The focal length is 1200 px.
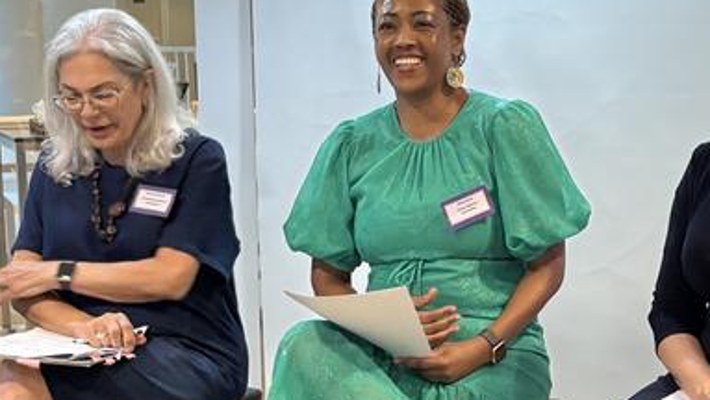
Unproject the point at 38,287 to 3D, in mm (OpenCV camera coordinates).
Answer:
(-659, 183, 2474)

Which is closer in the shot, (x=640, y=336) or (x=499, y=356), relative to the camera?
(x=499, y=356)

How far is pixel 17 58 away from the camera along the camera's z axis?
3463 mm

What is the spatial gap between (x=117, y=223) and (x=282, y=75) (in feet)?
3.10

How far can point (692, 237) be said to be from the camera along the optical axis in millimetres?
2280

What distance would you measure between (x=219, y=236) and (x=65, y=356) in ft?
1.44

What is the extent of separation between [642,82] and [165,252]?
4.47 feet

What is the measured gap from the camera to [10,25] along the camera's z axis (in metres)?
3.45

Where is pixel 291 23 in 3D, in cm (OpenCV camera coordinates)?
(-17, -49, 332)

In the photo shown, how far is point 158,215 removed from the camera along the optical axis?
252 centimetres

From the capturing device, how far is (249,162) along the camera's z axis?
3411 millimetres

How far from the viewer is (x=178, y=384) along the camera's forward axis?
7.98 ft

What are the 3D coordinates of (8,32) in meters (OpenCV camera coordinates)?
(-1.01, -0.49, 3.45)

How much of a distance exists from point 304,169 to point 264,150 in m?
0.13

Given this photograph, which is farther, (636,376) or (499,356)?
(636,376)

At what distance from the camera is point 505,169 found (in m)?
2.47

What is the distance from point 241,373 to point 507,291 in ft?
1.96

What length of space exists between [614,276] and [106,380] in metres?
1.48

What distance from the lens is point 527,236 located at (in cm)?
243

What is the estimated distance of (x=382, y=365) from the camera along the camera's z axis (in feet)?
7.85

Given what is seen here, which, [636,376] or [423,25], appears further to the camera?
[636,376]
